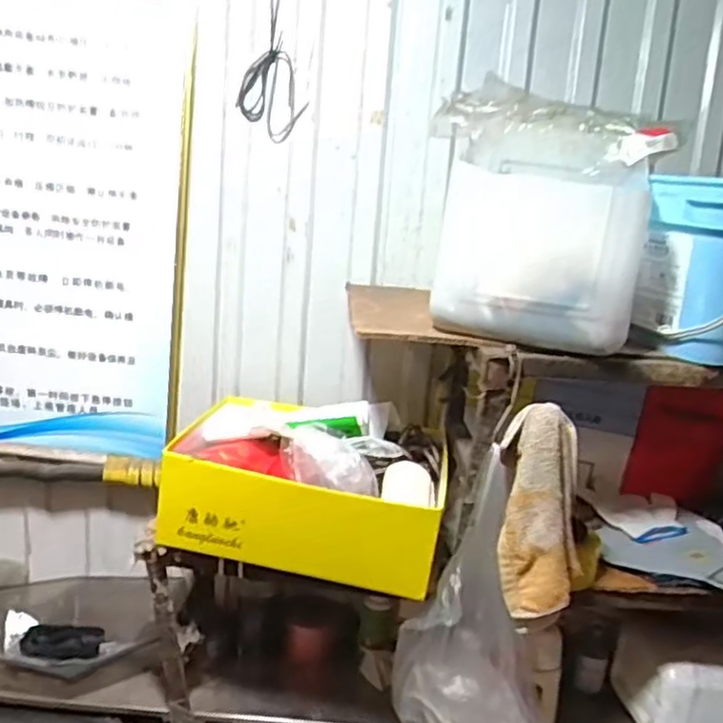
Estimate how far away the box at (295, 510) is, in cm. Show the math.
Endpoints: (161, 463), (440, 523)
Actual size ≈ 37.9 cm
Size in pixels = √((440 - 161)² + (523 - 463)²) = 285 px
Focal length ≈ 690 px
Depth = focal length × actual size / size in pixels = 690 × 37.9 / 285 = 91.8 cm
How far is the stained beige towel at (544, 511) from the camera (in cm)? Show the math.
Endpoints: (537, 403), (538, 618)
Actual size ≈ 23.8 cm
Size in pixels = √((538 - 537)² + (618 - 403)²) = 215 px
Depth = focal length × actual size / size in pixels = 690 × 23.8 / 215 = 76.4 cm
